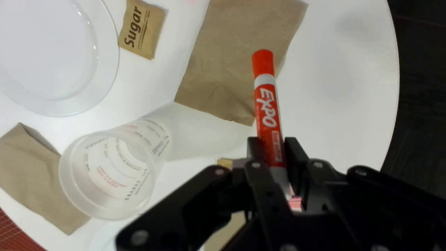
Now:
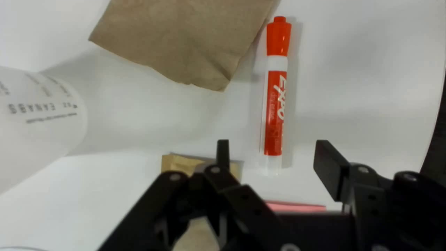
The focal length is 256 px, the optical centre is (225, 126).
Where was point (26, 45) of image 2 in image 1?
[134, 101]
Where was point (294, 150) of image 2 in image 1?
hidden
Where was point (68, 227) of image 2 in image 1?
hidden
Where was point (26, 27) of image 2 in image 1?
[133, 91]
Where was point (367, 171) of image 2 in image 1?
on the gripper
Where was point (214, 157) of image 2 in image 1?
[248, 158]
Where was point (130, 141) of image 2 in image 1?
[197, 151]
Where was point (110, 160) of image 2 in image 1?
[186, 163]
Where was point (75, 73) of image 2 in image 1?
[163, 114]
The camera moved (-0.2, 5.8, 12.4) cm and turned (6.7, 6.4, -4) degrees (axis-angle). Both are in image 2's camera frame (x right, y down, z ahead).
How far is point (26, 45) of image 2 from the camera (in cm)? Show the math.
In image 1: (134, 101)
Lens distortion: small
Without the rotation = (134, 101) rotated by (-6.7, -6.4, 4) degrees = (102, 123)
Disparity in y = 123 − 45 = 78 px
Pixels from centre = 123 − 126 = -3 px
Depth = (focal length × move down − pixels from centre × move ahead) ÷ disparity = (256 × 5.8 − (-3) × 12.4) ÷ 78 = (1484.8 − (-37.2)) ÷ 78 = 1522 ÷ 78 = 19.5 cm
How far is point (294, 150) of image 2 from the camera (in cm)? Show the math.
In image 1: hidden, so can't triangulate
Estimated depth ≈ 21.1 cm
